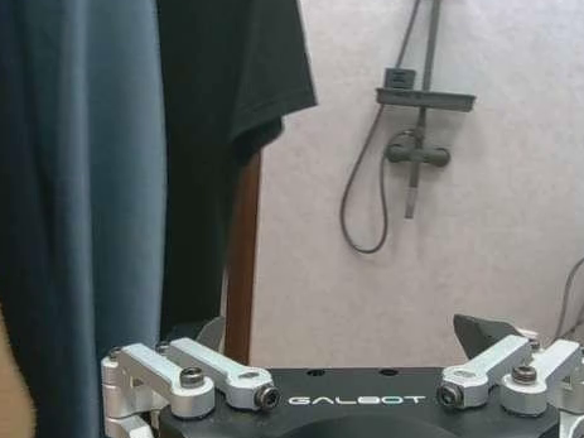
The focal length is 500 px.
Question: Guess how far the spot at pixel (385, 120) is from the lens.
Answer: About 152.3 centimeters from the camera.

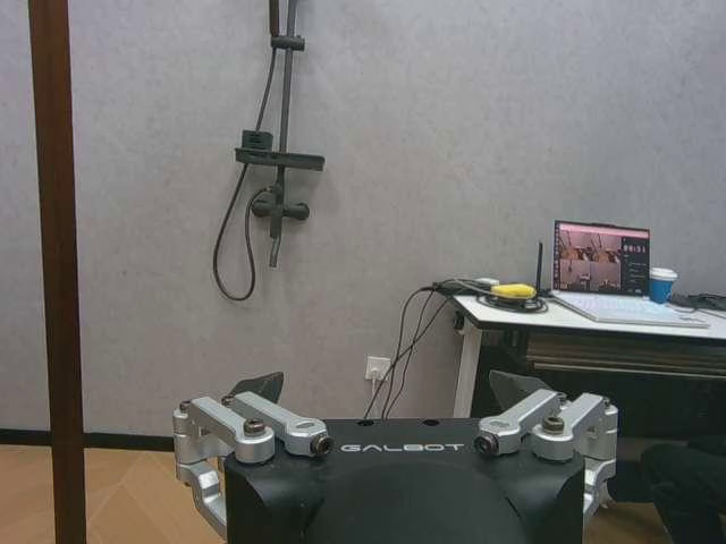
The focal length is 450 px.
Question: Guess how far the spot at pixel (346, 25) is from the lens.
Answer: About 145.1 centimeters from the camera.

